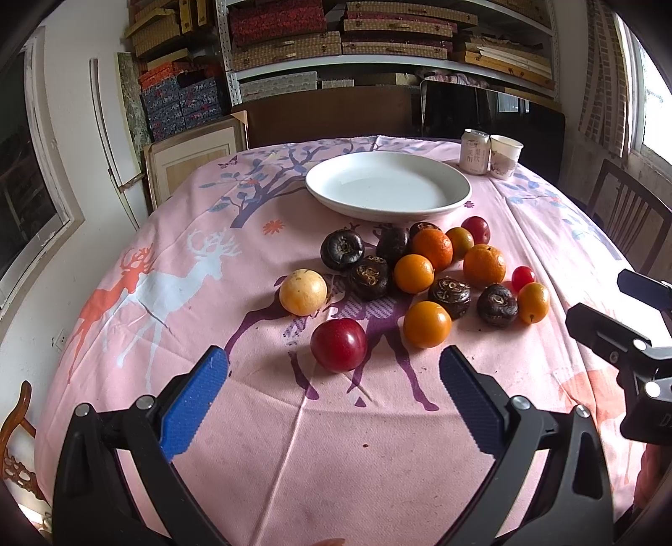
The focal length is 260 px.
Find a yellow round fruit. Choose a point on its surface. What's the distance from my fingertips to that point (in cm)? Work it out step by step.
Where the fingertips would meet: at (332, 344), depth ≈ 13.1 cm
Yellow round fruit: at (302, 292), depth ≈ 21.7 cm
Ahead = object depth - fingertip depth = 21.7 - 13.1 = 8.6 cm
Right of the fingertips ≈ -2.5 cm
Down from the fingertips ≈ -2.2 cm
Straight-line distance = sqrt(ahead^2 + right^2 + down^2) = sqrt(8.6^2 + (-2.5)^2 + (-2.2)^2) = 9.2 cm
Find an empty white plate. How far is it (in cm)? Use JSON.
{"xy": [388, 185], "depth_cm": 40.5}
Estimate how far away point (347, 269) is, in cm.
26.3
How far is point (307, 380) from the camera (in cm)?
18.4
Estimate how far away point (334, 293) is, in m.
0.249
